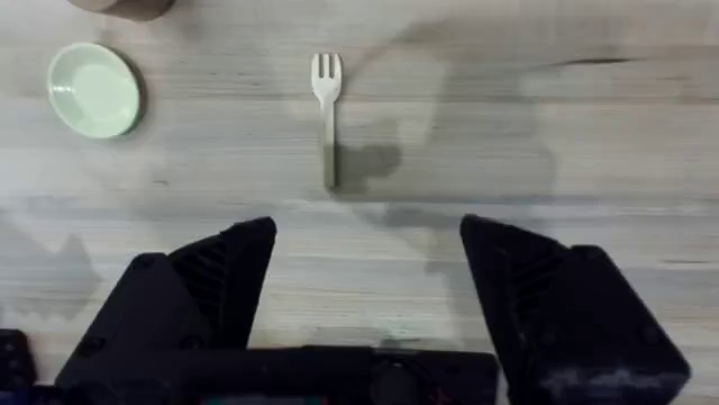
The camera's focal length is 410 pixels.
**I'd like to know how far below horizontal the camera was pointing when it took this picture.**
around 73°

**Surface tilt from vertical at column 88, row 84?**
around 89°

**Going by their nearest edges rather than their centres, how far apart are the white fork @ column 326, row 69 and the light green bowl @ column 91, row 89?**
around 14.5 cm

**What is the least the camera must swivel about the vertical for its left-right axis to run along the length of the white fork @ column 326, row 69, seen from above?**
around 90°

